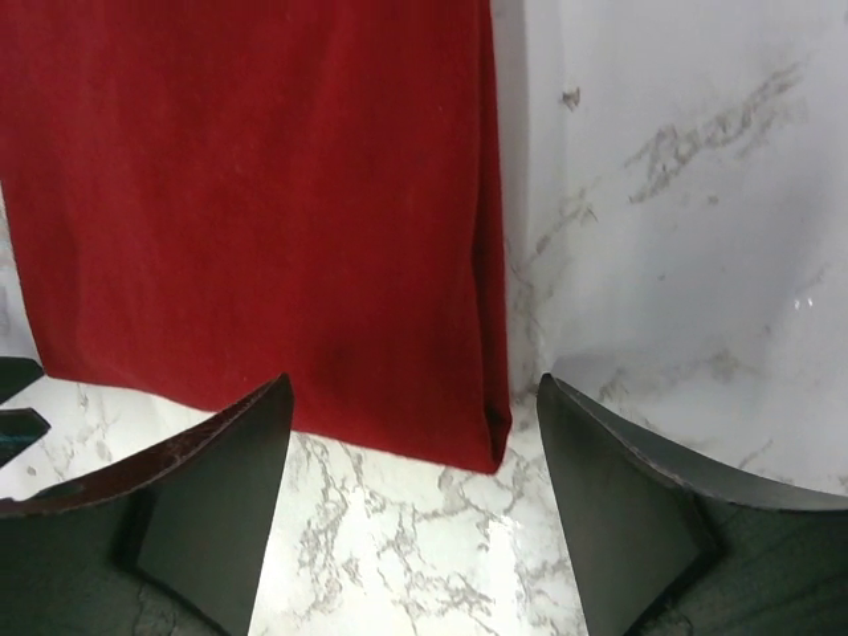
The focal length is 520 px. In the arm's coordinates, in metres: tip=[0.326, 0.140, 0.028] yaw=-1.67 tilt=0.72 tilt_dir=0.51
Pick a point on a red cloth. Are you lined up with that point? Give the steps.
Red cloth: pixel (252, 188)
Spot straight below the gripper: (426, 381)
Offset right in the picture ≈ -0.063 m
Offset up in the picture ≈ 0.055 m
Picture right, in the arm's axes = (cos(yaw), sin(yaw)) = (cos(-1.67), sin(-1.67)) = (-0.099, -0.995)
Picture up, in the arm's axes = (-sin(yaw), cos(yaw)) = (0.995, -0.099)
Move = offset right × picture right + offset up × picture up = -0.063 × (-0.099, -0.995) + 0.055 × (0.995, -0.099) = (0.061, 0.057) m
Target = tip + move = (0.326, 0.140) + (0.061, 0.057) = (0.387, 0.197) m
Length of the move = √(0.061² + 0.057²) = 0.083 m
Lined up (within 0.02 m)? 0.083 ≥ 0.02, so no
